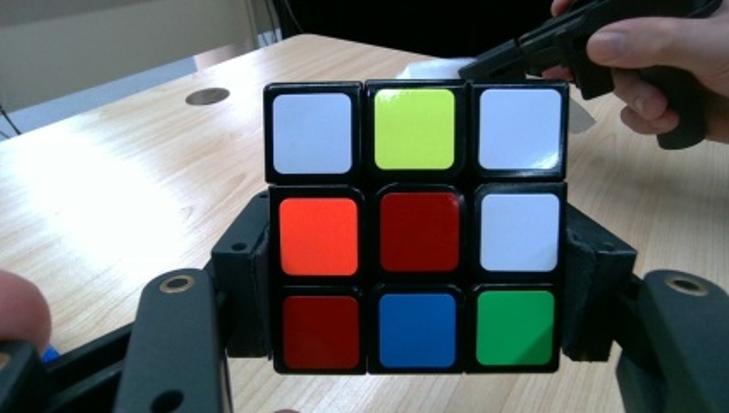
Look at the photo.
[request] Measure the width of the cube at <416, 228> from the image. Report lengths in cm. Round it.
[reply] About 6 cm.
[request] How far is the cube at <416, 228> from where the picture was taken (cm)? Round it.
[reply] It's roughly 8 cm from the lens.
